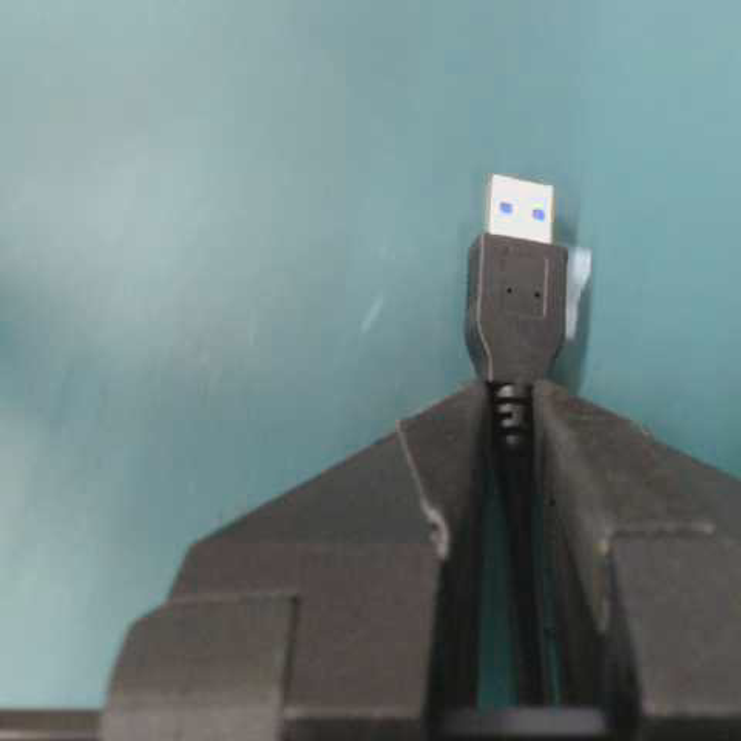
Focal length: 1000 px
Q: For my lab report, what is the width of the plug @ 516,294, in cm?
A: around 1.6 cm
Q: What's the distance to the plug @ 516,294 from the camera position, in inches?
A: around 6.5 in
